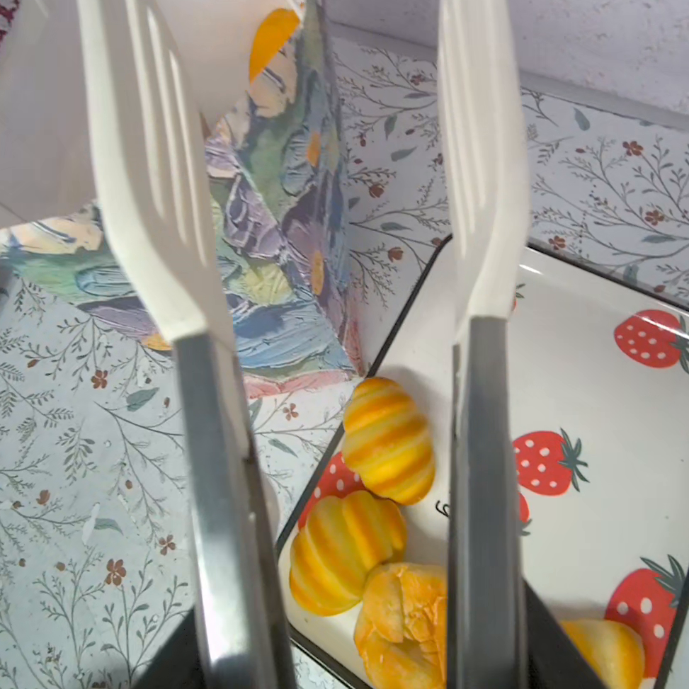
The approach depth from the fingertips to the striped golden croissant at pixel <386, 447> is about 0.21 m.
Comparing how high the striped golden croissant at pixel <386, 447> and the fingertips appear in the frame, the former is higher.
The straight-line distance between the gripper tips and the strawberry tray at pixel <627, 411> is 0.35 m.
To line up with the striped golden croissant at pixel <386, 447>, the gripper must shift right.
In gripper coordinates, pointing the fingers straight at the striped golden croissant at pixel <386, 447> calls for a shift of 0.01 m right and 0.14 m down.
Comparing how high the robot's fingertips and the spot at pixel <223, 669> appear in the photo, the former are higher.
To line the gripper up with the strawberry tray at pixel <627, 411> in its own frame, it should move 0.21 m right and 0.14 m down.
